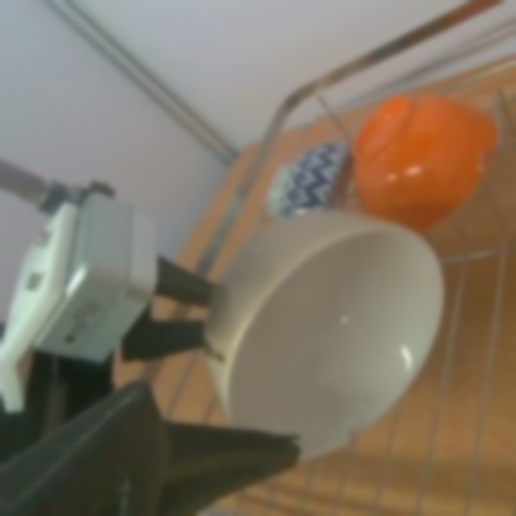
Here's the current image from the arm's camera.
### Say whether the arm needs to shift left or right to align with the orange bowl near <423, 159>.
To bring the tool in line with the orange bowl near <423, 159>, nudge it right.

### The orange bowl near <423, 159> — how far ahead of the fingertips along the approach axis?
The fingertips would draw even with the orange bowl near <423, 159> after a forward move of 26.5 cm.

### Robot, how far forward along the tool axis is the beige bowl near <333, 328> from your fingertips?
Counting only the direction the gripper points, the beige bowl near <333, 328> is ahead of the jaw tips by 13.9 cm.

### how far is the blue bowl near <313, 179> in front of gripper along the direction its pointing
Measured along the approach axis, the fingertips are short of the blue bowl near <313, 179> by 32.5 cm.

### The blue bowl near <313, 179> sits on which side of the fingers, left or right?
The blue bowl near <313, 179> lies to the gripper's left.

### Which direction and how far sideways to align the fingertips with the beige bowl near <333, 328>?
Seen from the wrist camera, the beige bowl near <333, 328> is offset from the fingertips by 0.6 cm left.

